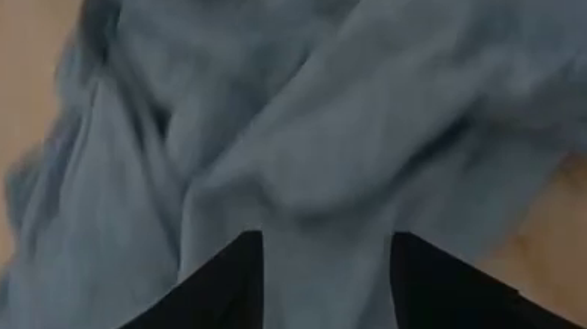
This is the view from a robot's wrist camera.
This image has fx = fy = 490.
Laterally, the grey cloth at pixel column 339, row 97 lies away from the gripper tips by 5 millimetres right.
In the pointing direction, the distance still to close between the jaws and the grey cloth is 55 millimetres.
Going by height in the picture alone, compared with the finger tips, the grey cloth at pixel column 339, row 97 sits higher.
